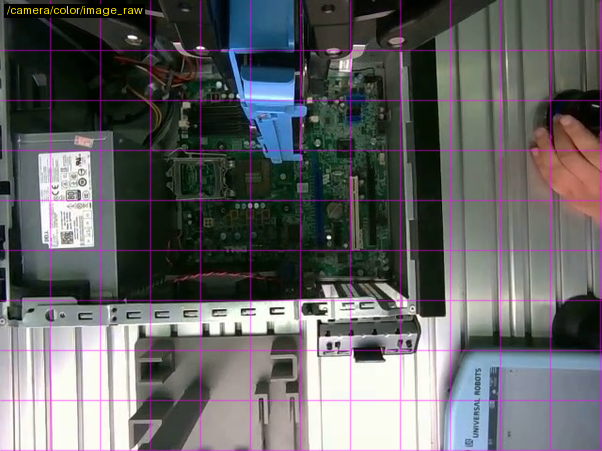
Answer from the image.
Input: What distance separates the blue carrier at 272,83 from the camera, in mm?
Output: 117
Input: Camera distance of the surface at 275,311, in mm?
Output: 282
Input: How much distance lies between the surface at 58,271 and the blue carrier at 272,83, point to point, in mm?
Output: 272
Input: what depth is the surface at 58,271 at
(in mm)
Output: 297
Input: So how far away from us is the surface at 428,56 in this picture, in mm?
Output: 281
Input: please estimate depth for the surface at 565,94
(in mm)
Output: 423
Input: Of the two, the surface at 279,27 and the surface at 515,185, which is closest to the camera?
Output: surface at 279,27
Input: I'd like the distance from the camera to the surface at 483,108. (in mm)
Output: 454
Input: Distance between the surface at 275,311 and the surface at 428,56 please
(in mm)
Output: 226
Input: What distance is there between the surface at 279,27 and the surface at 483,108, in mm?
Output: 418
